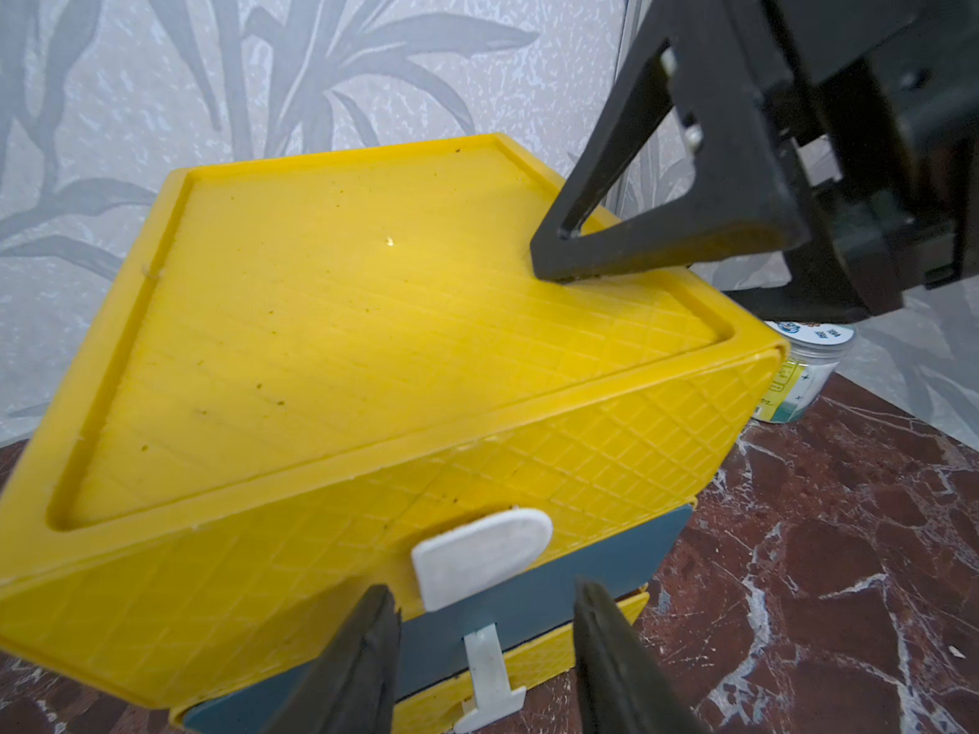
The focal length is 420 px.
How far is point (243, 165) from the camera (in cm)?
21.0
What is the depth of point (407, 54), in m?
0.432
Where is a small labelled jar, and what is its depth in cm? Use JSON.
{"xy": [821, 343], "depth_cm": 33.7}
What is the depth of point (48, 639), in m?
0.081
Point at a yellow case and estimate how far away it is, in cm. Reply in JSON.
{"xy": [335, 384], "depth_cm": 10.9}
